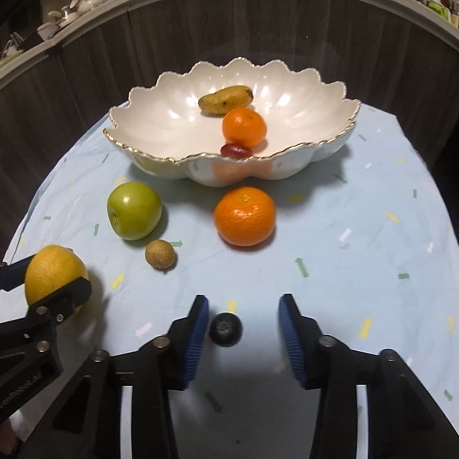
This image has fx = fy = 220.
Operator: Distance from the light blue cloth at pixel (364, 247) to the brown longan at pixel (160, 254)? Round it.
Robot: 16 centimetres.
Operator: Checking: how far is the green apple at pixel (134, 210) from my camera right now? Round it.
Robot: 15 centimetres.
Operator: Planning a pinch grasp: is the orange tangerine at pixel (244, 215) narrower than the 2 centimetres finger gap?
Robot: No.
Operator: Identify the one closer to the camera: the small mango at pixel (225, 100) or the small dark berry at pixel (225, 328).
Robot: The small dark berry.
